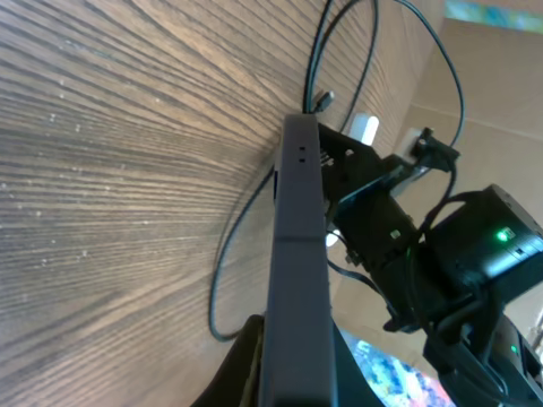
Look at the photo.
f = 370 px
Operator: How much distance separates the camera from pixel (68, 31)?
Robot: Around 150 millimetres
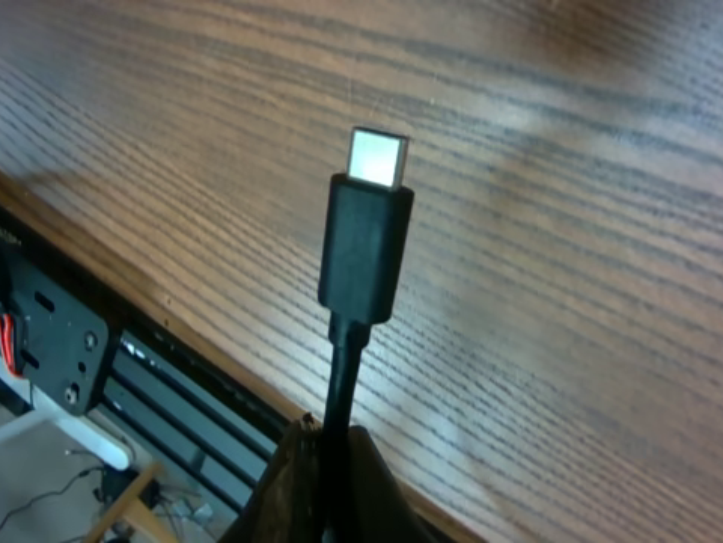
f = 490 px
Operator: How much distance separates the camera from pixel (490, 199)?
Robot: Around 197 millimetres
